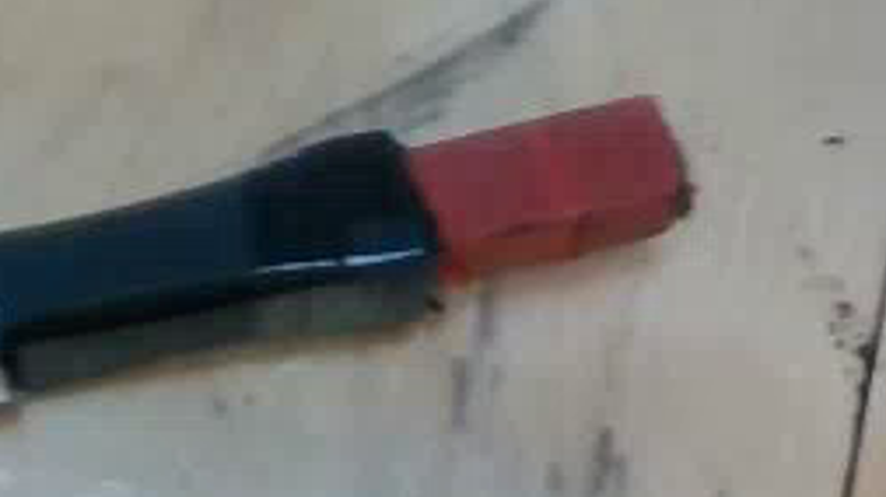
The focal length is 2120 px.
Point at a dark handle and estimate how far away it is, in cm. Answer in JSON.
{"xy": [316, 243], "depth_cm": 34.1}
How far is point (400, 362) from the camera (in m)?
0.364
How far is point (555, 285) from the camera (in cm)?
37.8
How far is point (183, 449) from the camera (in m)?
0.347
